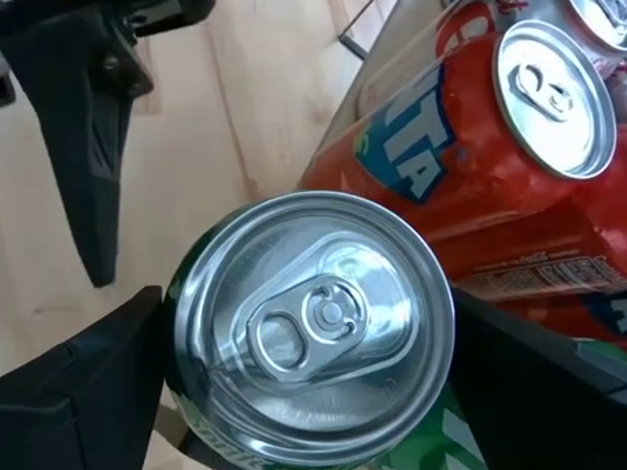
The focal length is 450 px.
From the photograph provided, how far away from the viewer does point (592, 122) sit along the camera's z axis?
154mm

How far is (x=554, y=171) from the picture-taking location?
0.14m

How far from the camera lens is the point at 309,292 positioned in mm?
89

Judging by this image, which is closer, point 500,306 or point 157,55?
point 500,306

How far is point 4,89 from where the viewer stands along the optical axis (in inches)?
6.25

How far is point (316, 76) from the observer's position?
448mm

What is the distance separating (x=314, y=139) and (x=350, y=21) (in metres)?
0.15

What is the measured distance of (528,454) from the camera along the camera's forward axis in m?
0.08

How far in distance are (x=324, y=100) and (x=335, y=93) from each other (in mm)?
17

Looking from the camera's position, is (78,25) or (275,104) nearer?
(78,25)

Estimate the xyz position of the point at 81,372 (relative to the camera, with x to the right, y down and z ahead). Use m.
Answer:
(-0.035, 0.020, 0.063)

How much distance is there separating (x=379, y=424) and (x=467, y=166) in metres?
0.09

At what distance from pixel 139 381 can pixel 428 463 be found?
12.5cm

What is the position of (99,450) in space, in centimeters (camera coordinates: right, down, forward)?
(-3.3, 3.4, 6.6)

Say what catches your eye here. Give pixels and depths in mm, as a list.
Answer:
- green canned beverage [309,314]: 89 mm
- red cans [550,87]: 149 mm

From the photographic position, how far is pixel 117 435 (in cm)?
7.2

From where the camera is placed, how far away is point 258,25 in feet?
1.41

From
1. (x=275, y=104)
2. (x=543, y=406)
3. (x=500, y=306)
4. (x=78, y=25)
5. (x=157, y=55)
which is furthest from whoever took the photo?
(x=275, y=104)
